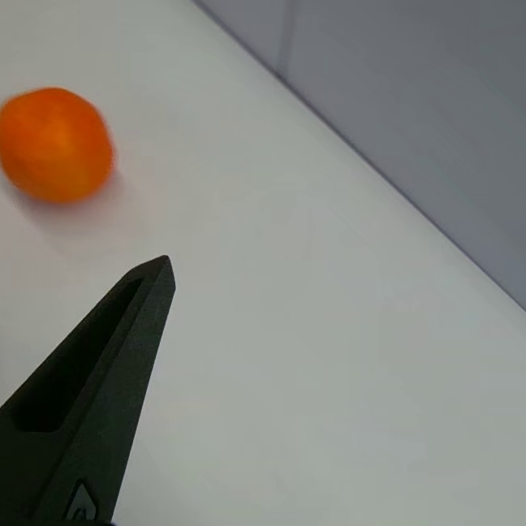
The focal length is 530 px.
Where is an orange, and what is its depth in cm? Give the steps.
Position in the image: (54, 144)
Opposite edges: (33, 90), (73, 203)
Apparent size = √((73 − 33)² + (203 − 90)²) = 120 px
True size ≈ 7.8 cm
Depth = focal length × true size / apparent size = 530 × 7.8 / 120 = 34.5 cm
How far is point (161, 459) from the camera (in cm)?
32.7
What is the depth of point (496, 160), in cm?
37.1
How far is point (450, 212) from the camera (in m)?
0.436
